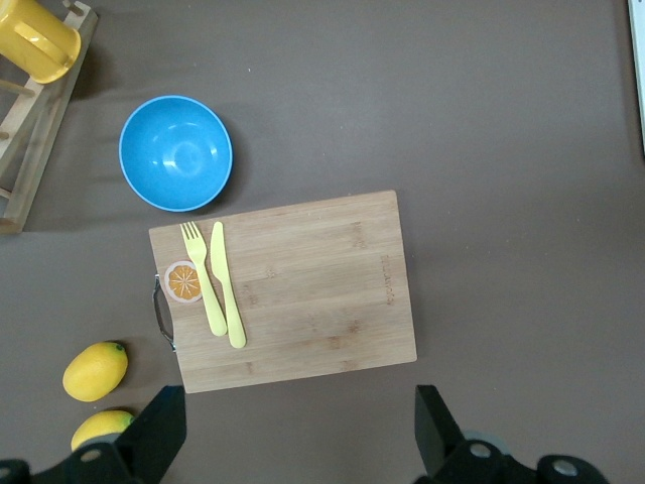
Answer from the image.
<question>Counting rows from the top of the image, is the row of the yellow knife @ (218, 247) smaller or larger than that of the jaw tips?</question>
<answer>smaller</answer>
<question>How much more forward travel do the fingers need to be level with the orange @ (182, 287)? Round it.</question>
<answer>35 cm</answer>
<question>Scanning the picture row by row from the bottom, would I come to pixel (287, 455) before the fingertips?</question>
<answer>yes</answer>
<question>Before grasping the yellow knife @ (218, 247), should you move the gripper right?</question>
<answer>no</answer>
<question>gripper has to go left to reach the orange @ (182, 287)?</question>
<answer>yes</answer>
